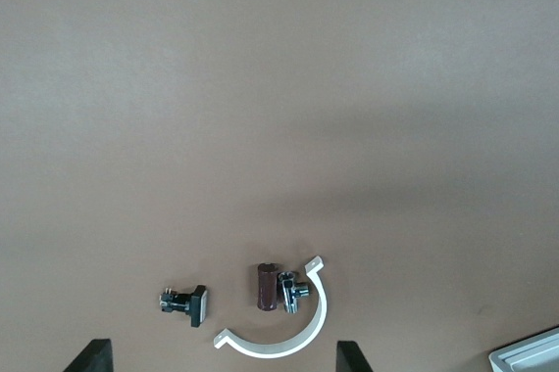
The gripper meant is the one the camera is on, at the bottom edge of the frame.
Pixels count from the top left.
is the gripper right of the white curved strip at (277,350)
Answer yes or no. No.
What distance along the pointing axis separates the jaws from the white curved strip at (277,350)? Counting only the direction the gripper points, the white curved strip at (277,350) is ahead of the jaw tips by 38.7cm.
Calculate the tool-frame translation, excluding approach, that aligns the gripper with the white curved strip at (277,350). In the tool frame, pointing the fingers straight at the white curved strip at (277,350) calls for a shift of 5.2cm right and 17.0cm down.
